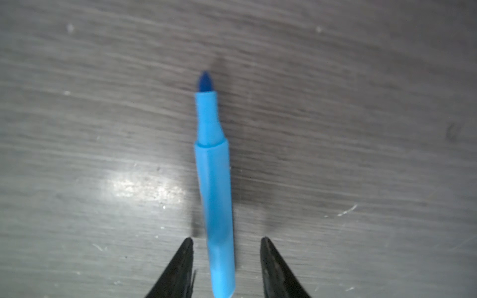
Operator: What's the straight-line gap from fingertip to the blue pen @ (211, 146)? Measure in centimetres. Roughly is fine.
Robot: 6
